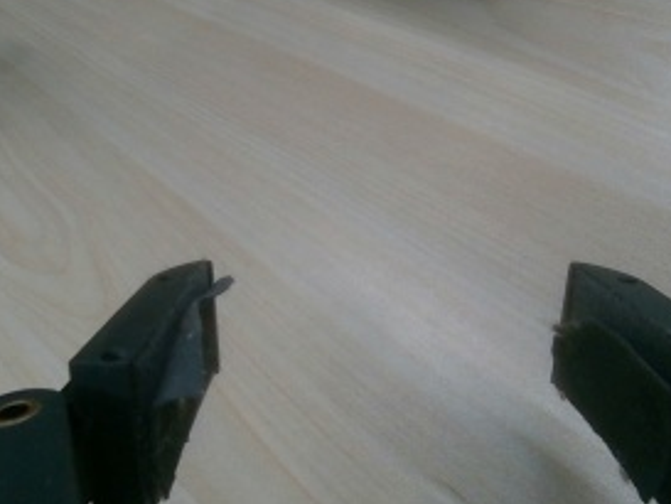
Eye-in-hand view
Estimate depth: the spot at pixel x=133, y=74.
about 25.8 cm
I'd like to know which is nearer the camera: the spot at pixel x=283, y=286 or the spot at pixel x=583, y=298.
the spot at pixel x=583, y=298
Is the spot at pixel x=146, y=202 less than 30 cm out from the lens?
yes
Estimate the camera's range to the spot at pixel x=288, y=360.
about 15.2 cm
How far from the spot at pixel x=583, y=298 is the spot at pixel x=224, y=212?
about 13.3 cm
